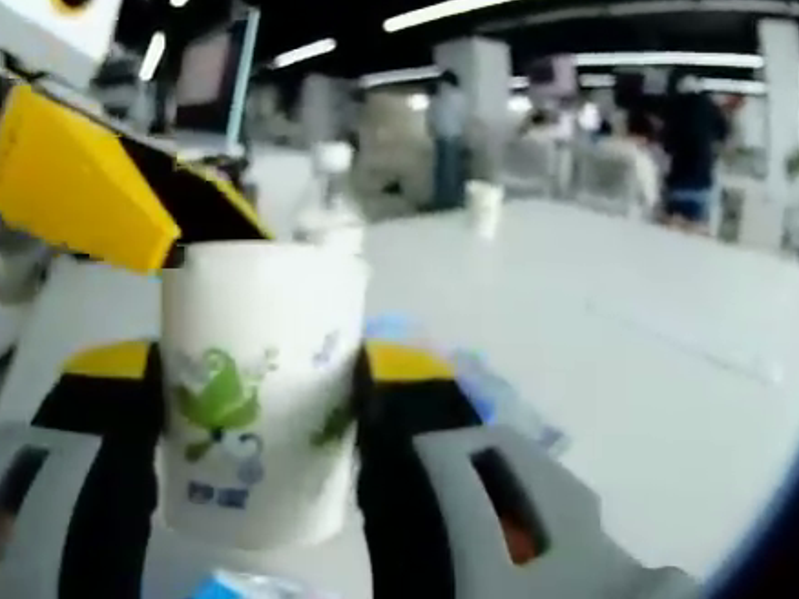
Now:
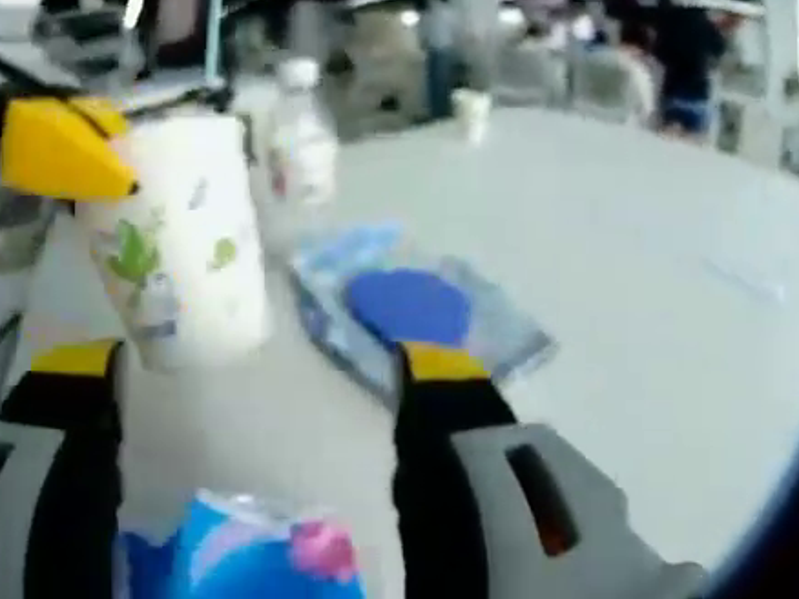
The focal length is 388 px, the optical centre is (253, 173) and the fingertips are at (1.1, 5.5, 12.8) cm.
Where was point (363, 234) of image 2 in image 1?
[380, 320]
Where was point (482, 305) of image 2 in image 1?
[496, 400]
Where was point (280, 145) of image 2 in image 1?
[308, 223]
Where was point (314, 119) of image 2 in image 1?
[345, 202]
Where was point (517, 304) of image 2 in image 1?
[529, 400]
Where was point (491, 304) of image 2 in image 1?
[504, 399]
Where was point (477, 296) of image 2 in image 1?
[490, 391]
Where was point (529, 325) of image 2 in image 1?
[541, 420]
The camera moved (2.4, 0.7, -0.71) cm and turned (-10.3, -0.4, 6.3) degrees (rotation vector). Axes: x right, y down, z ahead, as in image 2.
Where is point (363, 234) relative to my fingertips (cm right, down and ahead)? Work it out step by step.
In image 1: (380, 320)
Lens distortion: too large to triangulate
Estimated depth ~ 32.9 cm
Right of the camera ~ 9.8 cm
Down from the camera ~ 5.4 cm
From the fingertips = (right, down, depth) - fingertips = (9.8, 5.4, 32.9) - (1.1, 5.5, 12.8) = (8.7, -0.1, 20.1) cm
Between the fingers? no
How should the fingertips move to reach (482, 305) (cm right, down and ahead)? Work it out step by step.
In image 1: (496, 400)
Lens distortion: too large to triangulate
Estimated depth ~ 22.3 cm
Right of the camera ~ 15.9 cm
Down from the camera ~ 9.2 cm
From the fingertips = (right, down, depth) - fingertips = (15.9, 9.2, 22.3) - (1.1, 5.5, 12.8) = (14.8, 3.7, 9.5) cm
Between the fingers? no
